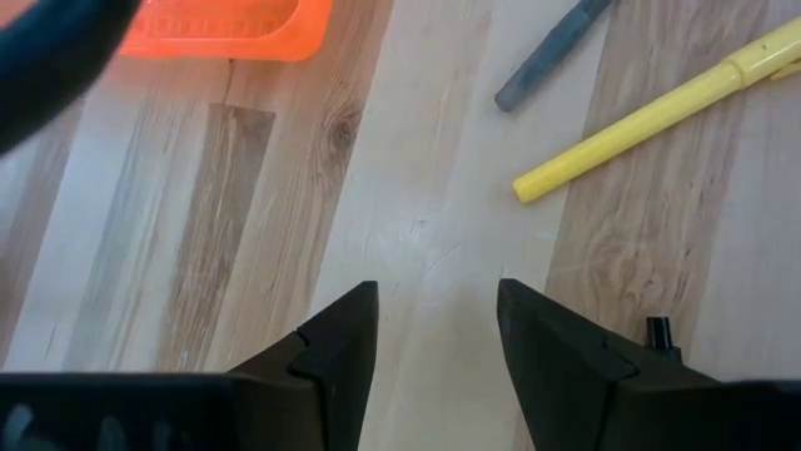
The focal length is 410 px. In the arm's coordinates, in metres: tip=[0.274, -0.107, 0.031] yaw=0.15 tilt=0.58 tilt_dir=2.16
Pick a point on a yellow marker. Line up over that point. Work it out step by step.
Yellow marker: at (769, 58)
Where the gripper would land: (463, 300)
Gap right in the picture: about 0.099 m
Gap up in the picture: about 0.075 m
Picture right, in the arm's axes = (cos(yaw), sin(yaw)) = (cos(0.15), sin(0.15)) = (0.989, 0.149)
Picture up, in the arm's axes = (-sin(yaw), cos(yaw)) = (-0.149, 0.989)
Move = gap right * picture right + gap up * picture up = 0.099 * (0.989, 0.149) + 0.075 * (-0.149, 0.989) = (0.087, 0.089) m
New position = tip + move = (0.274, -0.107) + (0.087, 0.089) = (0.361, -0.018) m
Length of the move = sqrt(0.087^2 + 0.089^2) = 0.124 m
Lined up already (within 0.02 m)? 0.124 >= 0.02, so no
